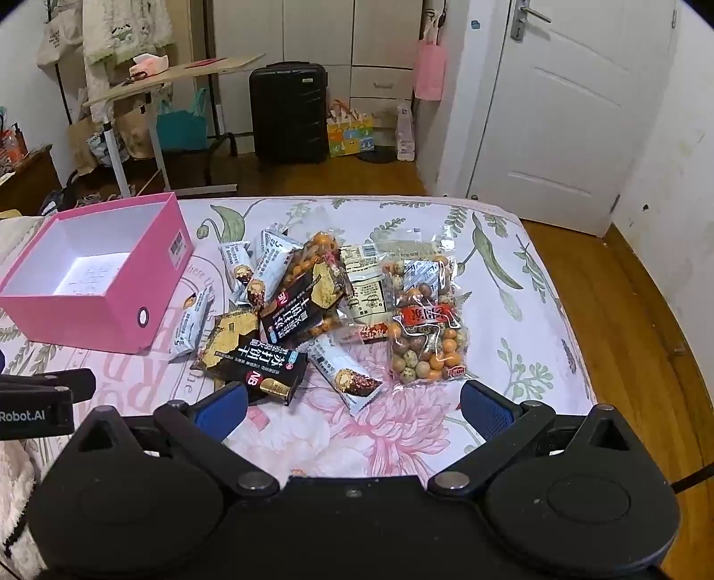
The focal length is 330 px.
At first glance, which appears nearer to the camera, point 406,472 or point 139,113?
point 406,472

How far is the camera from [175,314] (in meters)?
0.410

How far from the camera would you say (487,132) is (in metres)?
1.114

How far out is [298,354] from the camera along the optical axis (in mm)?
336

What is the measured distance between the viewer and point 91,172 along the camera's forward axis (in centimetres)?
143.3

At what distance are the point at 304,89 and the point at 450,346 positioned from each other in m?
1.469

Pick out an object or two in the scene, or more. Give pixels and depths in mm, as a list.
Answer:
- tilted desk (179,74): 750 mm
- wooden floor (634,312): 1088 mm
- floral bedspread (512,285): 454 mm
- black suitcase (289,112): 1382 mm
- white door (562,112): 975 mm

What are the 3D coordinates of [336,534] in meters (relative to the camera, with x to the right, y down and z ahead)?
(-0.003, 0.036, 0.045)

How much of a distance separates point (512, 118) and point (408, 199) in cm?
86.8

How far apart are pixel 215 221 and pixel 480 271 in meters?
0.452

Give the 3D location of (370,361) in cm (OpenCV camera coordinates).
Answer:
(1.9, 5.7, 37.5)

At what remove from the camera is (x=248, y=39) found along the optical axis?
47.07 inches

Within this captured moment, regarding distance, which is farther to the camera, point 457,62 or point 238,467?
point 457,62

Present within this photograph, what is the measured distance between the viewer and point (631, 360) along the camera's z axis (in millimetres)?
931

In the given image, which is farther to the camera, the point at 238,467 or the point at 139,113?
the point at 139,113

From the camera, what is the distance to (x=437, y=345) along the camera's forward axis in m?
0.349

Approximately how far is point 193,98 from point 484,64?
1.526m

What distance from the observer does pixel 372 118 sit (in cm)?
163.2
